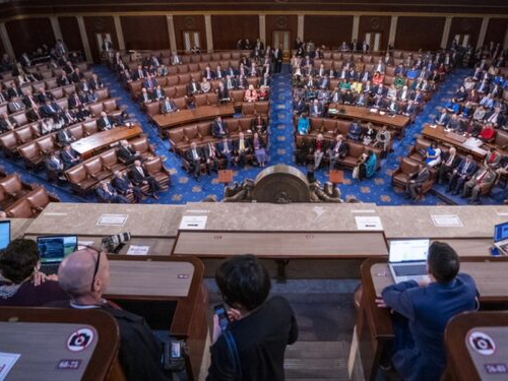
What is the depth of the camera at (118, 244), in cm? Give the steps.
Edges: (101, 244), (131, 237)
Real span: about 34.7 cm
Span in pixels = sqrt((131 - 101)^2 + (244 - 237)^2) = 31 px
Focal length: about 390 px
Distance from the camera = focal length * real span / span in pixels = 390 * 34.7 / 31 = 436.5 cm
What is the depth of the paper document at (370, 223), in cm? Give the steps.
Edges: (355, 223), (382, 223)
Real span: about 33.9 cm
Span in pixels = 382 - 355 = 27 px
Distance from the camera = focal length * real span / span in pixels = 390 * 33.9 / 27 = 489.7 cm
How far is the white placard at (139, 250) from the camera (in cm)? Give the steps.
Edges: (127, 249), (149, 250)
Real span: about 25.7 cm
Span in pixels = sqrt((149 - 127)^2 + (250 - 249)^2) = 22 px
Distance from the camera = focal length * real span / span in pixels = 390 * 25.7 / 22 = 455.6 cm
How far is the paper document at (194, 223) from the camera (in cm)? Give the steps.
Edges: (180, 222), (206, 222)
Real span: about 33.3 cm
Span in pixels = 206 - 180 = 26 px
Distance from the camera = focal length * real span / span in pixels = 390 * 33.3 / 26 = 499.5 cm
